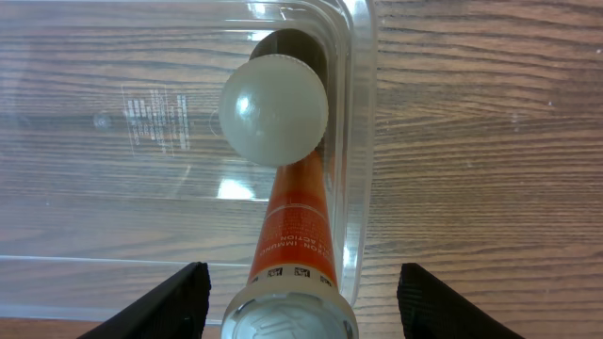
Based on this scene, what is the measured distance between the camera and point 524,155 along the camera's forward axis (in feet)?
0.648

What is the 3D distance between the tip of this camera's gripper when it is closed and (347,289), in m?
0.162

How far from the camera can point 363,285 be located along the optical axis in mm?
238

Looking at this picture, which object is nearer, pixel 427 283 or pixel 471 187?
pixel 427 283

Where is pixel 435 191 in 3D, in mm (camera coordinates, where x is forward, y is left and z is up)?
(209, -94, -16)

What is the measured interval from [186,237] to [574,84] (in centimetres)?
27.6

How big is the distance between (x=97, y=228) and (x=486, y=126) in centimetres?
28.8

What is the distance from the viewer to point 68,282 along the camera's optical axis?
0.834ft

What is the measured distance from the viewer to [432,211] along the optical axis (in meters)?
0.214

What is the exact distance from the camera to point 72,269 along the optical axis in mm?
249

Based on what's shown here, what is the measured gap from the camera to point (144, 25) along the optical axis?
0.606 ft

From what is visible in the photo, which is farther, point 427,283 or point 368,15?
point 368,15

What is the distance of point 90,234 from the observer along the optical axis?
23.7cm

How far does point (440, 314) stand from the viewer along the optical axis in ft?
0.220

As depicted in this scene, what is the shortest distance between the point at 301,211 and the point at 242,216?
0.119 meters

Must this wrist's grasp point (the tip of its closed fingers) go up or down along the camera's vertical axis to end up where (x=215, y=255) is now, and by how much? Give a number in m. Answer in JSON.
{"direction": "down", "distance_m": 0.033}

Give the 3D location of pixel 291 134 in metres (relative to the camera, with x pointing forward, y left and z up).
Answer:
(0.083, 0.002, 0.009)

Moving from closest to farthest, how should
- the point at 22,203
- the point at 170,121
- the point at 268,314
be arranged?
the point at 268,314, the point at 170,121, the point at 22,203

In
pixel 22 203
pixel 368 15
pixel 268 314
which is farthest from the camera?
pixel 22 203

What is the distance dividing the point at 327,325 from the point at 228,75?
0.161 meters

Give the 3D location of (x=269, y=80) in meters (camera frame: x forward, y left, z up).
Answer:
(0.078, 0.007, 0.023)

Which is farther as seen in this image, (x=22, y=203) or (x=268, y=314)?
(x=22, y=203)

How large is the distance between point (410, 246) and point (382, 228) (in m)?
0.026

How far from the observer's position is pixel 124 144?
8.29 inches

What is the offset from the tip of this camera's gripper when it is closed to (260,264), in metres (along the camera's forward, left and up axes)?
(-0.006, 0.011, 0.007)

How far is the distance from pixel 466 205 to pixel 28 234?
33.3 centimetres

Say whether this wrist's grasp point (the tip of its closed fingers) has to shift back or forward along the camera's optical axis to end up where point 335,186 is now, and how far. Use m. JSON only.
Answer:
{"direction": "forward", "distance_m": 0.117}
